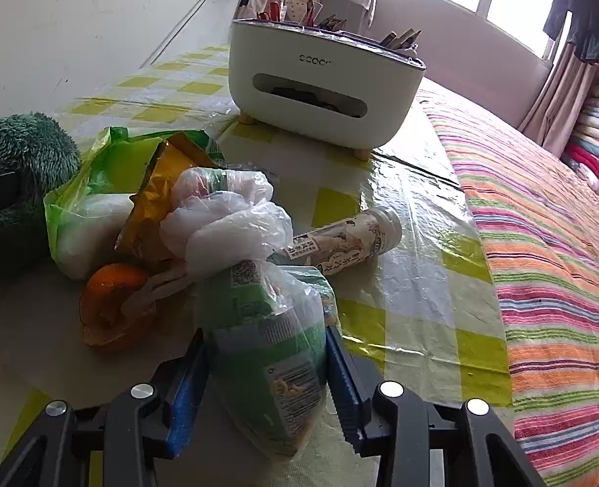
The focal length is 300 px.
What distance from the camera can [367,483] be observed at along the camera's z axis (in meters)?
0.10

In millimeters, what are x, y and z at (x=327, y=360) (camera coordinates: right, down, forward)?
(11, 42, 104)

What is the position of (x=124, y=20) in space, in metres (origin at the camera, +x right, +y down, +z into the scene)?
(-0.429, -0.594, 0.518)

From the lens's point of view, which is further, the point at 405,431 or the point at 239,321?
the point at 239,321

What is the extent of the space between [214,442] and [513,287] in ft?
0.96

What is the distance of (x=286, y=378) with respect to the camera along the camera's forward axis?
0.309ft

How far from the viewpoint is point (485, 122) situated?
739 millimetres

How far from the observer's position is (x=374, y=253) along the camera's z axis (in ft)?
0.63

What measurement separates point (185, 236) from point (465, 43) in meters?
2.66

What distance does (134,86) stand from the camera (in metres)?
0.37

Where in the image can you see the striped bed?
(559, 239)

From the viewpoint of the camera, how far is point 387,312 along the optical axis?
0.18 metres

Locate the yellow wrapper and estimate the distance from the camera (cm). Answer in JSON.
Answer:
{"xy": [159, 189], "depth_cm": 11.7}

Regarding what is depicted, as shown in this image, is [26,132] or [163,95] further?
[163,95]

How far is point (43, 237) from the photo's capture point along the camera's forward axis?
0.12 m

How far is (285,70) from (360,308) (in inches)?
8.65

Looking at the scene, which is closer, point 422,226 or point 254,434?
point 254,434

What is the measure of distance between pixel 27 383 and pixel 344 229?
198 millimetres

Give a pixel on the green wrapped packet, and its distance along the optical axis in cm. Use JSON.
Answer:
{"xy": [267, 346], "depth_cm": 9.4}

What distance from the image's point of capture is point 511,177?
44.6cm
